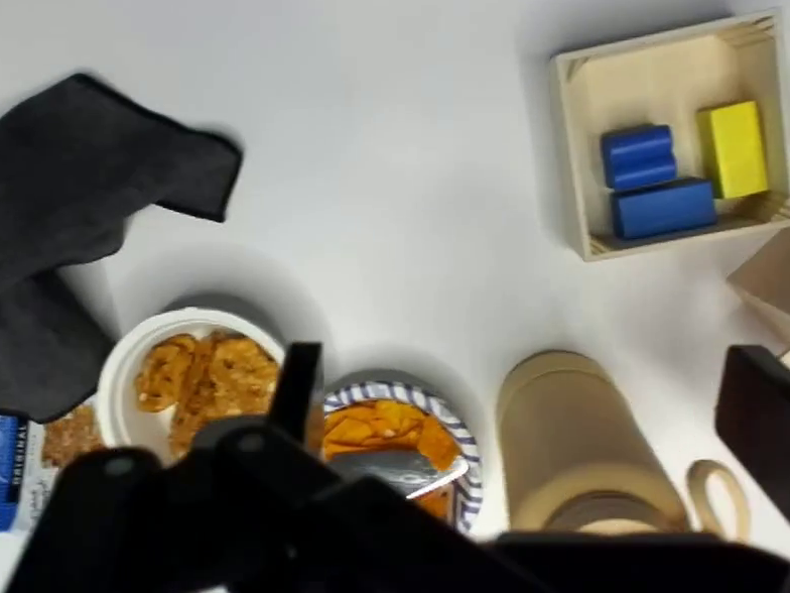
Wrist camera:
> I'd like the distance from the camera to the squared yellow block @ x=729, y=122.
48.3cm
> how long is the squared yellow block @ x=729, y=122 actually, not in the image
5.9cm
